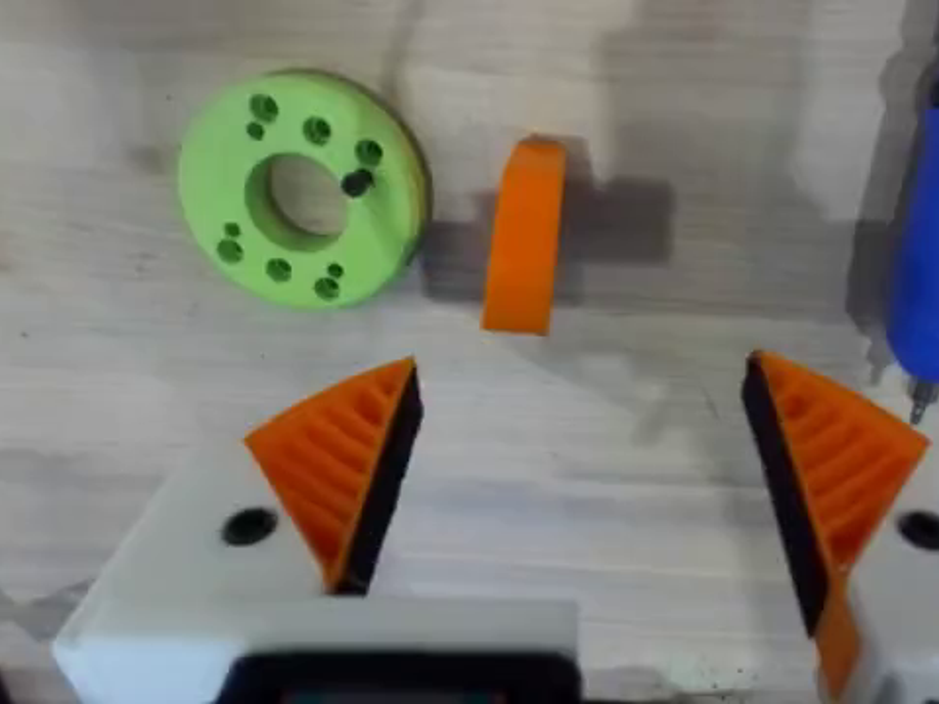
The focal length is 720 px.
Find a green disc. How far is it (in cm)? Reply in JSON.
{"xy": [294, 114], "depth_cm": 24.9}
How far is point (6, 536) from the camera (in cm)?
36.4
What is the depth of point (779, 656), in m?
0.389
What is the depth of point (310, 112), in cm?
24.8
